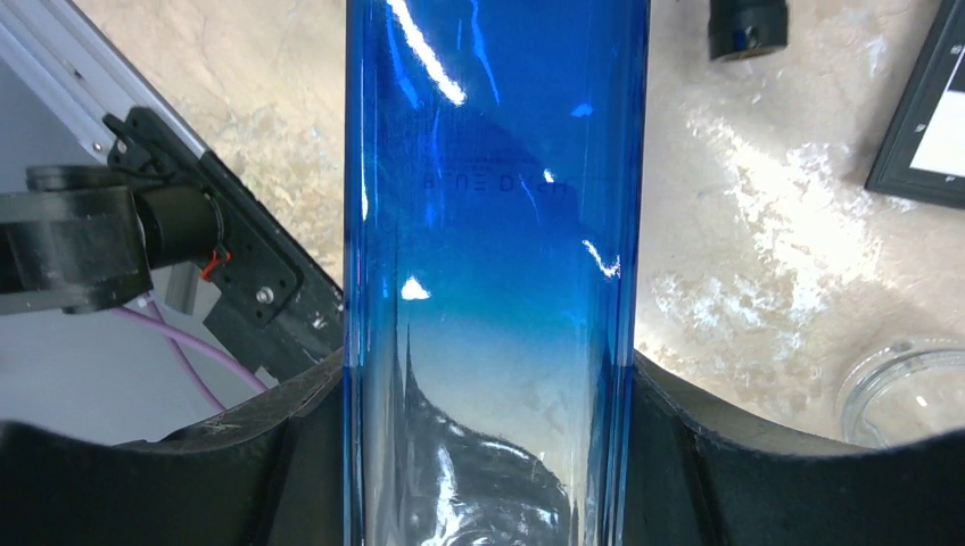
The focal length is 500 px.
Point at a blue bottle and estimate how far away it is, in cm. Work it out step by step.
Pixel: (494, 116)
Endpoints: (345, 271), (634, 274)
Size in the image = √((634 - 345)² + (274 - 271)²) = 289 px
Real size ≈ 5.9 cm
Depth = focal length × real size / size in the image = 500 × 5.9 / 289 = 10.2 cm
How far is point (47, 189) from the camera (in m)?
0.28
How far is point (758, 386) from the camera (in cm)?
31.4
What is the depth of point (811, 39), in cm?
25.9
